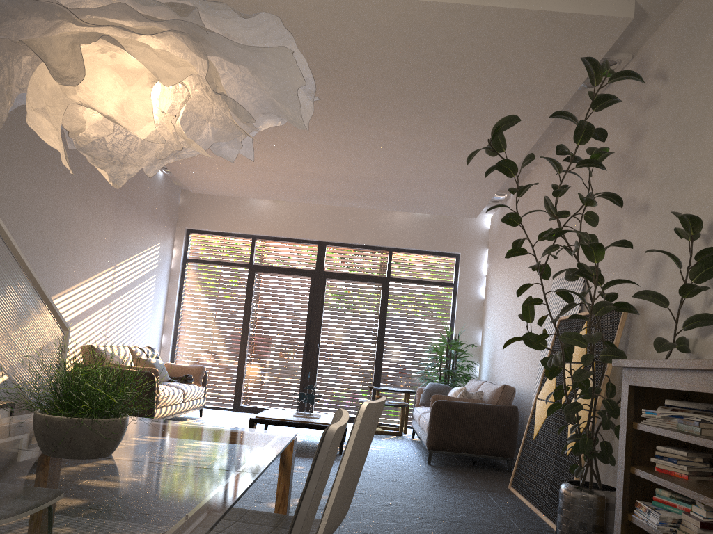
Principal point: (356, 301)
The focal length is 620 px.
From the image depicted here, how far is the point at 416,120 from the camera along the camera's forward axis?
6.07 metres

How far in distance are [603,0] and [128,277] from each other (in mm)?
6619

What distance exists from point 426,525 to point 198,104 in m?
3.12

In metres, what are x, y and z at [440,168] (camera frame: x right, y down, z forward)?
(1.02, -1.61, 7.47)

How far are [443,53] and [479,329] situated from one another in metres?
5.88

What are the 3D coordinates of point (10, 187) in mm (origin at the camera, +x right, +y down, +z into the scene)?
(-3098, -1016, 5514)

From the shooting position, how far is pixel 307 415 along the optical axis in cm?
714

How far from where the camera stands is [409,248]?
10114 mm

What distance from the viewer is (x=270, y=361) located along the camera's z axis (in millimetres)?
10119

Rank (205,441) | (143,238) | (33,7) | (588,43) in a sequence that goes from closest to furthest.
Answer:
1. (33,7)
2. (205,441)
3. (588,43)
4. (143,238)

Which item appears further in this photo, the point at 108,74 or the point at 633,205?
the point at 633,205

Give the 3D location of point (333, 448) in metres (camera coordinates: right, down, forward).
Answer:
(-0.04, 0.27, 1.12)

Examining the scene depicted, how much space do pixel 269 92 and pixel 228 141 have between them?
381mm

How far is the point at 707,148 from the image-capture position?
11.5 ft

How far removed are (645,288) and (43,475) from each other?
12.7ft

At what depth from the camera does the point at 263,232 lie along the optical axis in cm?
1014

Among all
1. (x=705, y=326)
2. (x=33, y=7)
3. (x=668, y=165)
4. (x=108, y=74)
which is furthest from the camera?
(x=668, y=165)

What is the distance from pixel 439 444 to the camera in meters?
6.48

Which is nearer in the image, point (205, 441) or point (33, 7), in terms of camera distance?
point (33, 7)

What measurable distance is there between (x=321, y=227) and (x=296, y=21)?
18.8ft

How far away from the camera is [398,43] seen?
15.2 feet

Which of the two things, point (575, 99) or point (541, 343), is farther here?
point (575, 99)

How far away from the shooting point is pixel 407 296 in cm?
1018
